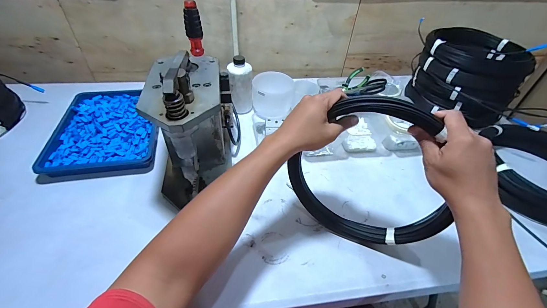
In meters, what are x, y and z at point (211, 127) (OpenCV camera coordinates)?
(-0.130, -0.054, 0.530)

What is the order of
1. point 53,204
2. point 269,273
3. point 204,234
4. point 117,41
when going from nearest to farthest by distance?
point 204,234
point 269,273
point 53,204
point 117,41

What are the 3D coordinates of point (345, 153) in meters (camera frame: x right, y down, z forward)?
(0.193, -0.002, 0.684)

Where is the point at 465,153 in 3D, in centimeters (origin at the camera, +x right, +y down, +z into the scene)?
(23.8, 0.0, 31.3)

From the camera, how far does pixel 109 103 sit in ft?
2.394

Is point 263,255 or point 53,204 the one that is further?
point 53,204

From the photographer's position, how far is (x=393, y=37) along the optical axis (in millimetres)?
1036

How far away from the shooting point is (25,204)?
519mm

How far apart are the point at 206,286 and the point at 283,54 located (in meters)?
0.868

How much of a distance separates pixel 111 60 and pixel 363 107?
0.947 metres

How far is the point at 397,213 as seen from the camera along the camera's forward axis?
545 millimetres

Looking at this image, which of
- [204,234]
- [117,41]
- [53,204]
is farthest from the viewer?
[117,41]

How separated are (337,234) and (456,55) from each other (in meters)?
0.588

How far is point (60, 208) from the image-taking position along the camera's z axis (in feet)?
1.695

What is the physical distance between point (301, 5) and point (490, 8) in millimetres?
719

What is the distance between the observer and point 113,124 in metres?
0.678

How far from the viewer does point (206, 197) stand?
342mm

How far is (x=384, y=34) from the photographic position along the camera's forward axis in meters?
1.024

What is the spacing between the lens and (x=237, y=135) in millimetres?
676

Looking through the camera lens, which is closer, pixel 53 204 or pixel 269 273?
pixel 269 273

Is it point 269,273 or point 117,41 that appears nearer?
point 269,273

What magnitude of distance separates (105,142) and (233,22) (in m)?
0.523

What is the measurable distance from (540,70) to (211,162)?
157.4 centimetres
